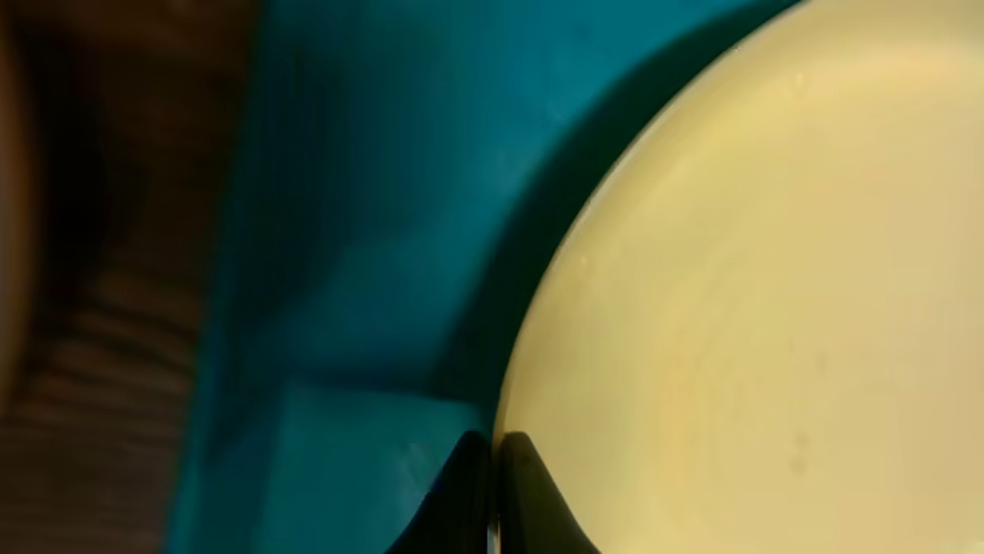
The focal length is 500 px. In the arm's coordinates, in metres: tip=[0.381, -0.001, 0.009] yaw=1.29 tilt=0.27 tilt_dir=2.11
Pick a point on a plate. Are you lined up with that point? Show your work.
Plate: at (769, 277)
Spot straight below the gripper: (477, 415)
Offset right in the picture ≈ 0.063 m
Offset up in the picture ≈ 0.031 m
Picture right, in the arm's axes = (cos(yaw), sin(yaw)) = (cos(1.29), sin(1.29)) = (0.277, 0.961)
Picture up, in the arm's axes = (-sin(yaw), cos(yaw)) = (-0.961, 0.277)
Move = offset right × picture right + offset up × picture up = 0.063 × (0.277, 0.961) + 0.031 × (-0.961, 0.277) = (-0.012, 0.069) m
Target = tip + move = (0.381, -0.001) + (-0.012, 0.069) = (0.369, 0.068) m
Length of the move = √((-0.012)² + 0.069²) = 0.070 m
Lined up (within 0.02 m)? 0.070 ≥ 0.02, so no
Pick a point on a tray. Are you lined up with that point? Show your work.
Tray: at (355, 231)
Spot straight below the gripper: (477, 415)
Offset right in the picture ≈ -0.024 m
Offset up in the picture ≈ 0.041 m
Picture right, in the arm's axes = (cos(yaw), sin(yaw)) = (cos(1.29), sin(1.29)) = (0.277, 0.961)
Picture up, in the arm's axes = (-sin(yaw), cos(yaw)) = (-0.961, 0.277)
Move = offset right × picture right + offset up × picture up = -0.024 × (0.277, 0.961) + 0.041 × (-0.961, 0.277) = (-0.046, -0.012) m
Target = tip + move = (0.381, -0.001) + (-0.046, -0.012) = (0.335, -0.013) m
Length of the move = √((-0.046)² + (-0.012)²) = 0.048 m
Lined up (within 0.02 m)? 0.048 ≥ 0.02, so no
